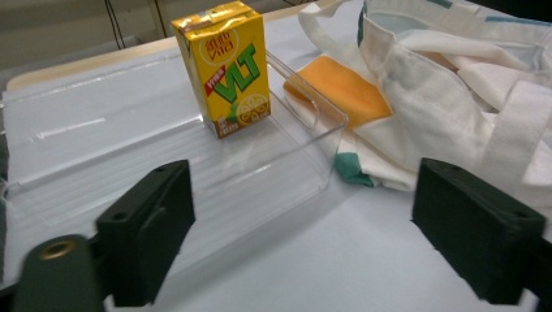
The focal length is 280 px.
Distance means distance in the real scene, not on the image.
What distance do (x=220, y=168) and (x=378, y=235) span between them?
0.494 ft

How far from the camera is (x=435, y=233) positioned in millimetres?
86

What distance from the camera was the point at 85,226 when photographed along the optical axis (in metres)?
0.227

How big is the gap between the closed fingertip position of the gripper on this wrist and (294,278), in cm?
12.2

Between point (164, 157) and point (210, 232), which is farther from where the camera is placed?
point (164, 157)

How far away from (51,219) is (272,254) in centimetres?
18.5

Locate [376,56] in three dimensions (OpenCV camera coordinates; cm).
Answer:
(8.6, -8.5, 24.0)

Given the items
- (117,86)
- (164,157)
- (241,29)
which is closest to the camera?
(241,29)

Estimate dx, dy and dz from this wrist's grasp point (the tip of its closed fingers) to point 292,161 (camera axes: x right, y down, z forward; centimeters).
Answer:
(0.2, -0.3, 8.6)

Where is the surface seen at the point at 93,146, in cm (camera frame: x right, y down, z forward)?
(-18.7, -1.0, 28.7)

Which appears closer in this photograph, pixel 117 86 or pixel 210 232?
pixel 210 232

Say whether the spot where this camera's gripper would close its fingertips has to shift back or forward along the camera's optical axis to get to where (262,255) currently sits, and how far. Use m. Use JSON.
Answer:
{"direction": "forward", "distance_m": 0.102}

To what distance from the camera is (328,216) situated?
239 millimetres

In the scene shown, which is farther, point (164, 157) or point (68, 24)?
point (68, 24)

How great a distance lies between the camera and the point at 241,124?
29.5 centimetres

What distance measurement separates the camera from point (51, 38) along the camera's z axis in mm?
1125

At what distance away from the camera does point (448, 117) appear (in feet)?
0.652

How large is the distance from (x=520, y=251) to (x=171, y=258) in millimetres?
86

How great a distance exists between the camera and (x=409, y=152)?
0.738 ft

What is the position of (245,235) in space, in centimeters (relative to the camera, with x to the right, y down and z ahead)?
(-2.5, 6.4, 22.6)

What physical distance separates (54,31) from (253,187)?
1365 millimetres

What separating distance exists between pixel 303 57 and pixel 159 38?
1.272 m

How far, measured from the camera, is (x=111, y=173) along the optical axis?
0.867 feet

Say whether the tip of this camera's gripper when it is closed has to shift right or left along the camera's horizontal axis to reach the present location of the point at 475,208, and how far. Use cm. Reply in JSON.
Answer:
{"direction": "right", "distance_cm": 4.0}

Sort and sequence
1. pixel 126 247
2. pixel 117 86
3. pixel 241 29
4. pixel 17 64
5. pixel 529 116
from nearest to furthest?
1. pixel 126 247
2. pixel 529 116
3. pixel 241 29
4. pixel 117 86
5. pixel 17 64

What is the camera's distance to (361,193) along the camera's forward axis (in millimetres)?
255

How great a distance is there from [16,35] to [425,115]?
4.731 ft
